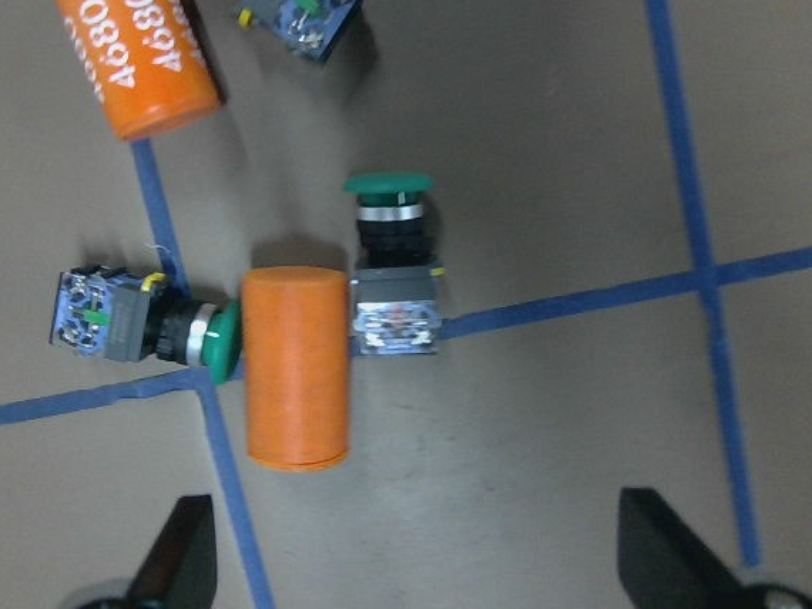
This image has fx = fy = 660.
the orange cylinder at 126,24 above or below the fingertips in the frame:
above
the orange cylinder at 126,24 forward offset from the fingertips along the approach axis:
0.088 m
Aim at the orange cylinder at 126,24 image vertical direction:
up
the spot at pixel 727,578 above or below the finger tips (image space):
below
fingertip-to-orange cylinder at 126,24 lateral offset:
0.096 m to the left
